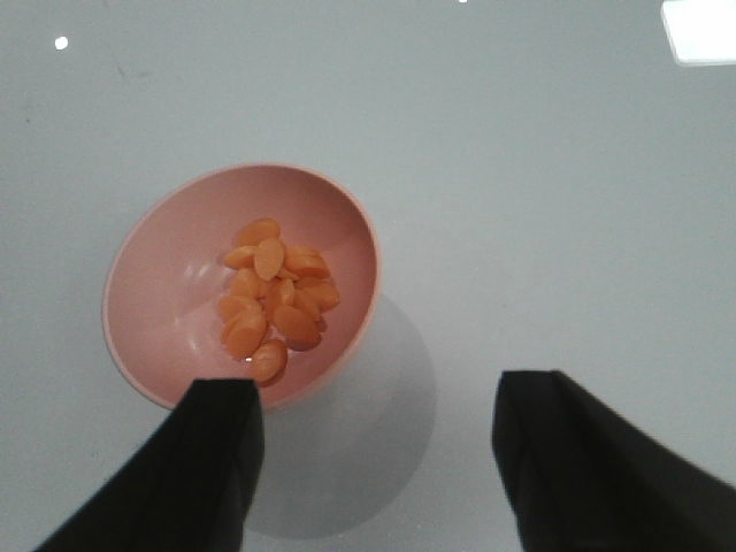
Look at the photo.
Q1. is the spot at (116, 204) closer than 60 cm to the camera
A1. yes

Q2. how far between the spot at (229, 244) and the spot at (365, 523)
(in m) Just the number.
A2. 0.162

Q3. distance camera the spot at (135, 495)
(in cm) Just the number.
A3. 7.9

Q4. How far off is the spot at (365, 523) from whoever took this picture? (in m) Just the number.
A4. 0.267

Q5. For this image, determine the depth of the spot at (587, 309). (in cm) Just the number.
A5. 30.4

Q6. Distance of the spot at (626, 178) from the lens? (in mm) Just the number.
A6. 341

